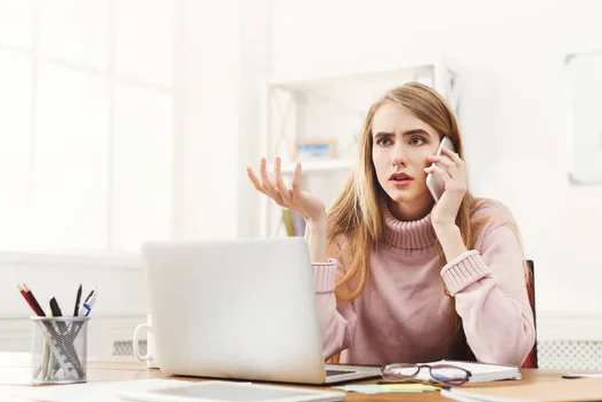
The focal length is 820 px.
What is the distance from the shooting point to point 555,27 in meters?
3.02

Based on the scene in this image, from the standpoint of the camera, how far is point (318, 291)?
157 cm

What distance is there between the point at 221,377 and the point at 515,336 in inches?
23.5

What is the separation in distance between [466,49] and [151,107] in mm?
1302

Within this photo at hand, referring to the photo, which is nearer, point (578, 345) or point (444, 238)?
point (444, 238)

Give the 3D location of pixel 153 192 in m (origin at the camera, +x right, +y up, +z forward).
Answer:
(-0.61, 0.04, 3.40)

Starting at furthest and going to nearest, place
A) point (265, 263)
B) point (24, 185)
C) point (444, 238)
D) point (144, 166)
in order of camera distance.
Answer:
point (144, 166), point (24, 185), point (444, 238), point (265, 263)

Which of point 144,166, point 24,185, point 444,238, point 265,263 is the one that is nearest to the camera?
point 265,263

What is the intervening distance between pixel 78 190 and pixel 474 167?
149 cm

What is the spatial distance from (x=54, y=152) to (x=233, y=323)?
1.99 meters

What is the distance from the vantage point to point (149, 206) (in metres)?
3.38

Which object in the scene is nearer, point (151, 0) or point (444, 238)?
point (444, 238)

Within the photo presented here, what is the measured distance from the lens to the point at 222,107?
3.47 metres

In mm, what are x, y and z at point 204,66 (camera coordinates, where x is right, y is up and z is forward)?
(-414, 576, 3534)

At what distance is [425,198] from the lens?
1.83 m

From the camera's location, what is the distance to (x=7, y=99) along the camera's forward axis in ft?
9.15

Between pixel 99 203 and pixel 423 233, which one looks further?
pixel 99 203

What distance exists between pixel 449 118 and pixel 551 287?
1.35 metres

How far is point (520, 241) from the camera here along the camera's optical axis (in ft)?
5.75

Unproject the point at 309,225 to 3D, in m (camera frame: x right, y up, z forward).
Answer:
(0.02, -0.05, 1.71)

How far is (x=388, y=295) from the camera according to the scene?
5.81 ft

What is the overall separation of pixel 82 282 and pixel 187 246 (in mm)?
1814

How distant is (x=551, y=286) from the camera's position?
2971 mm
